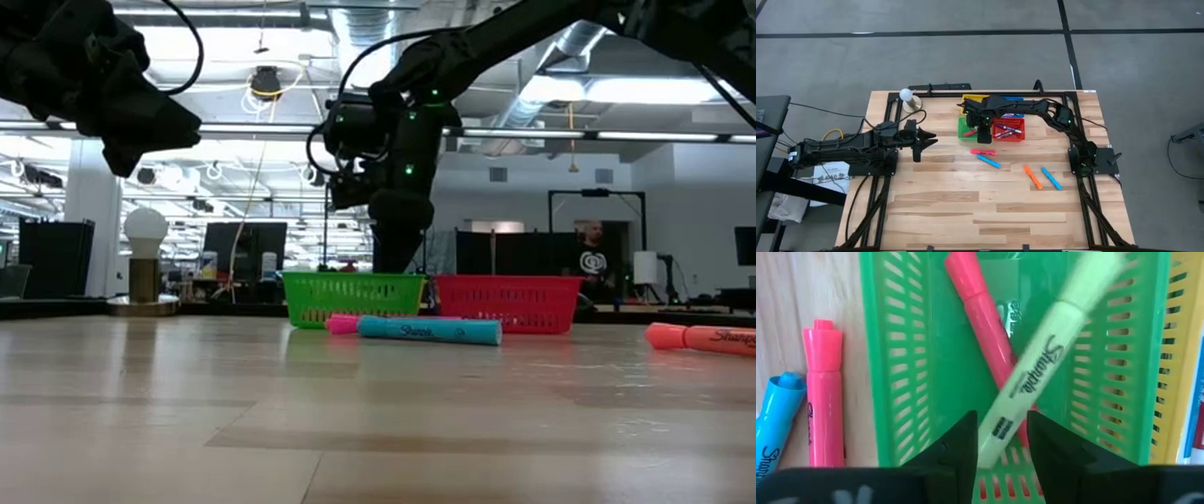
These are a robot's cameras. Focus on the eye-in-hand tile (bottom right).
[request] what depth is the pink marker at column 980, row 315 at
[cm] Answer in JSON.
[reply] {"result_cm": 12.5}
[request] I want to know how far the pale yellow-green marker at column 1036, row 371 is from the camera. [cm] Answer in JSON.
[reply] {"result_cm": 10.1}
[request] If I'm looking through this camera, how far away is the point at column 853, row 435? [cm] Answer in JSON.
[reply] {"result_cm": 14.8}
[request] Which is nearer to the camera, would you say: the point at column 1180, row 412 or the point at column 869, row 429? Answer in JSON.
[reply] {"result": "point at column 1180, row 412"}
